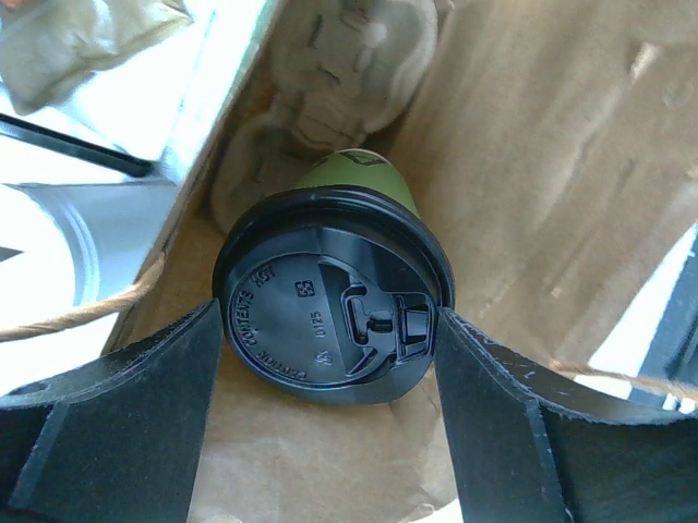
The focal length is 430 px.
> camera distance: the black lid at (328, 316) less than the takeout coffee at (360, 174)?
Yes.
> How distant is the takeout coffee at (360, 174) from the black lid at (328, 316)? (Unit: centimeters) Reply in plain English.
The estimated distance from the takeout coffee at (360, 174) to the black lid at (328, 316) is 7.2 cm.
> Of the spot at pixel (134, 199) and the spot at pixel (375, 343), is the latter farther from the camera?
No.
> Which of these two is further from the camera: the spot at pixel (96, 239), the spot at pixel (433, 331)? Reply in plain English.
As for the spot at pixel (96, 239) and the spot at pixel (433, 331), the farther away is the spot at pixel (96, 239).
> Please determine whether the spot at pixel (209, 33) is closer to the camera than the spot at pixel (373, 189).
No.
